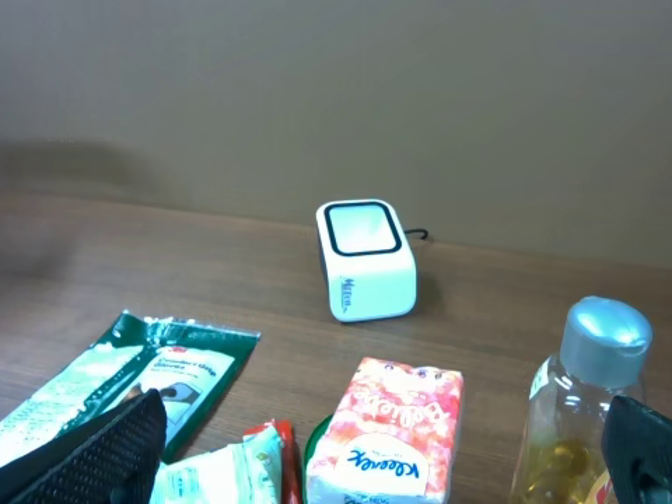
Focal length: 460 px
**Where's the bottle seen at (590,373) relative to the claw, left or right? Return JSON.**
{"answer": "right"}

**whats the distance gripper tips -> the white-rimmed scanner seen at (368,266)
Report lengths in inches. Return JSON.**
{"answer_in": 13.8}

**Tell me how far into the scene the bottle seen at (590,373) sits, measured from the camera. Report lengths in inches. Return JSON.**
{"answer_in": 6.9}

